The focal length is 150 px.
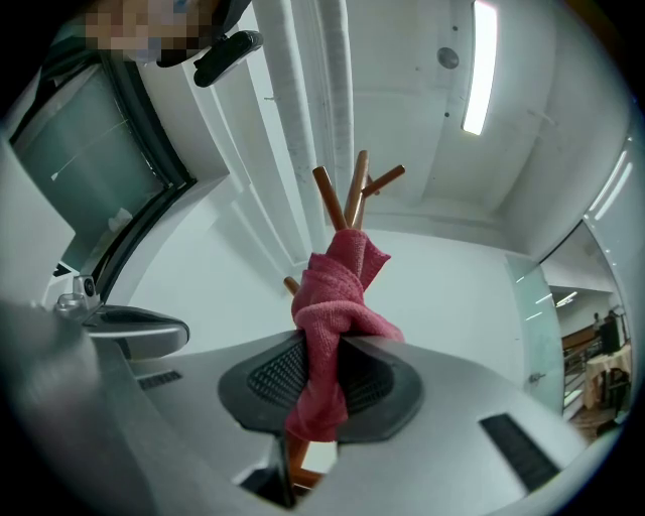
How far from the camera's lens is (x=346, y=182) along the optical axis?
0.711m

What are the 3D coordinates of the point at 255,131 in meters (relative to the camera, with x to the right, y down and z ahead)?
(-0.321, -0.591, 0.564)

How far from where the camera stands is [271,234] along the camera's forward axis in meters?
1.026

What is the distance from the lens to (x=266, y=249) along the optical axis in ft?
3.231

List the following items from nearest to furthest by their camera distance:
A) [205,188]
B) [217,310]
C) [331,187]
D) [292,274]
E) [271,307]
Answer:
[331,187]
[205,188]
[217,310]
[271,307]
[292,274]

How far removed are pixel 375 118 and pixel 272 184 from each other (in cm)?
146.5

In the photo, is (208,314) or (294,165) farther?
(294,165)

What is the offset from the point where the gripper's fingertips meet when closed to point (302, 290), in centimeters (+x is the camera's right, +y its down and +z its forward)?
(-0.9, -2.7, 0.8)

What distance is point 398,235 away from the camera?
1.551 metres

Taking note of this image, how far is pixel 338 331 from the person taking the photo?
94mm

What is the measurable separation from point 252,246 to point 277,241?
0.290m

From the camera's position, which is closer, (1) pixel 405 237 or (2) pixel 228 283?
(2) pixel 228 283

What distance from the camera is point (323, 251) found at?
1.265 meters

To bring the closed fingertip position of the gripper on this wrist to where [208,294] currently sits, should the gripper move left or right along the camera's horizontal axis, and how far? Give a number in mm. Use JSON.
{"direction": "left", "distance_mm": 492}

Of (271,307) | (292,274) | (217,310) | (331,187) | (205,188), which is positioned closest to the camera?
(331,187)

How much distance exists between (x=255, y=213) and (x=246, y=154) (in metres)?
0.325

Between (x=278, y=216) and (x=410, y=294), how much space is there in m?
1.203

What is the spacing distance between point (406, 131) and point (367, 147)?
1.637 feet

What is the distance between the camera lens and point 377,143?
59.43 inches

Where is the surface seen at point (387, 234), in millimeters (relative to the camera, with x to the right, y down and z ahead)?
(699, -241, 1576)

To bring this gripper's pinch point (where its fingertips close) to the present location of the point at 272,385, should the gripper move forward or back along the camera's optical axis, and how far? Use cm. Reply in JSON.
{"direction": "back", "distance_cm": 4.6}

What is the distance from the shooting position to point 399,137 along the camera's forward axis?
1372mm

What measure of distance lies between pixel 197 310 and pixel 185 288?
0.113 metres

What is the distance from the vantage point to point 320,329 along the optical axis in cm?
9.2

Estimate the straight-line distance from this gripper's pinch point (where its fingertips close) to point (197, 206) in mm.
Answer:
587

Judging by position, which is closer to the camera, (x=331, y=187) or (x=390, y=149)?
(x=331, y=187)

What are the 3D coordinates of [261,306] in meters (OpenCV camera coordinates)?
(-0.431, 0.352, 0.989)
